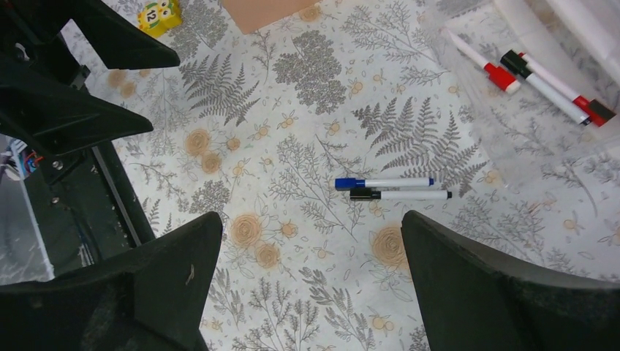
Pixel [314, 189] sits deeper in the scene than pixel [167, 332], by 27.5 cm.
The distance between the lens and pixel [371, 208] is 34.7 cm.
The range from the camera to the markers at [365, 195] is 34.0 cm.
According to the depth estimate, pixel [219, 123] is 43.2 cm from the camera.
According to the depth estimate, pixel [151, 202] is 42.7 cm from the camera.
